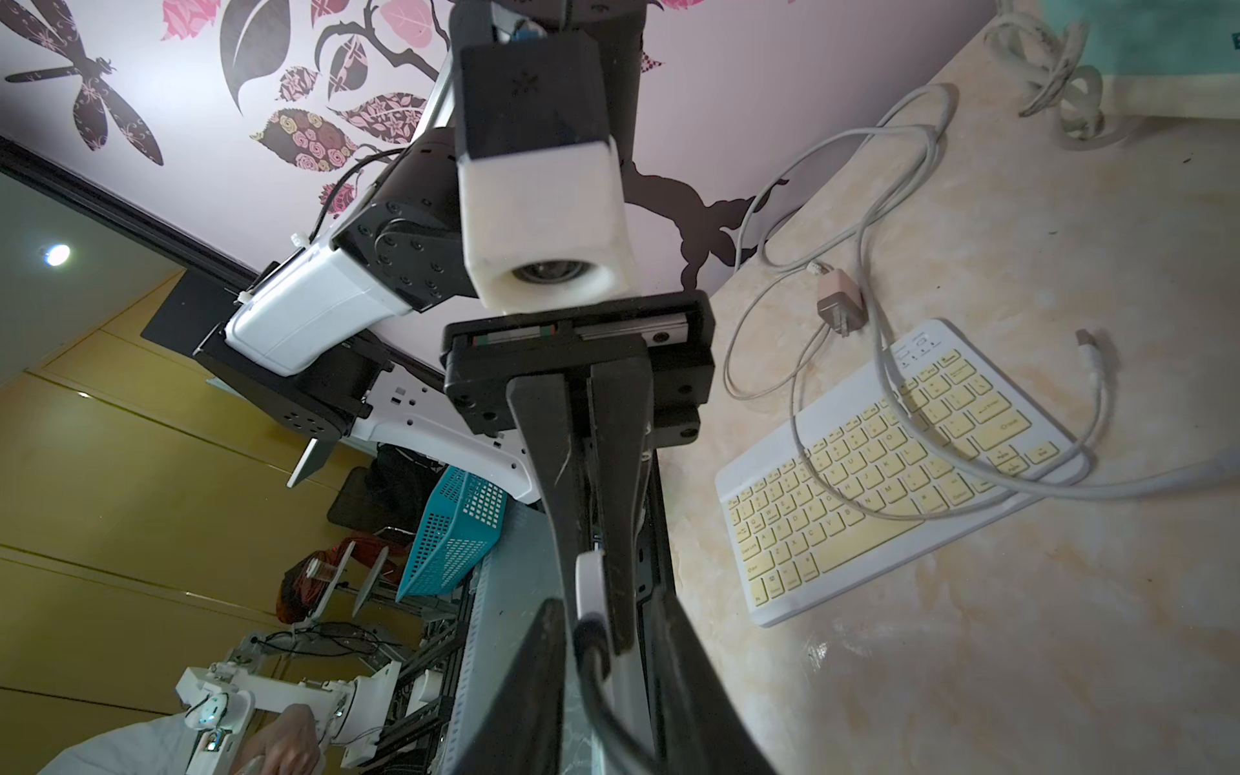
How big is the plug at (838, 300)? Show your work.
Physical size ~ 5.9 cm
Endpoints: (819, 278), (861, 327)
Size in pixels = sqrt((861 - 819)**2 + (327 - 278)**2) = 65 px
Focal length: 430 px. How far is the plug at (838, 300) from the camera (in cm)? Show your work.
Distance from the camera = focal length * physical size / size in pixels = 430 * 5.9 / 65 = 39.0 cm
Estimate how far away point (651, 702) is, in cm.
41.9
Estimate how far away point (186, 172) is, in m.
0.601
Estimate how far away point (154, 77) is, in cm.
53.2
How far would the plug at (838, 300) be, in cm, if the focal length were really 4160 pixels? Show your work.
Distance from the camera = focal length * physical size / size in pixels = 4160 * 5.9 / 65 = 377.6 cm
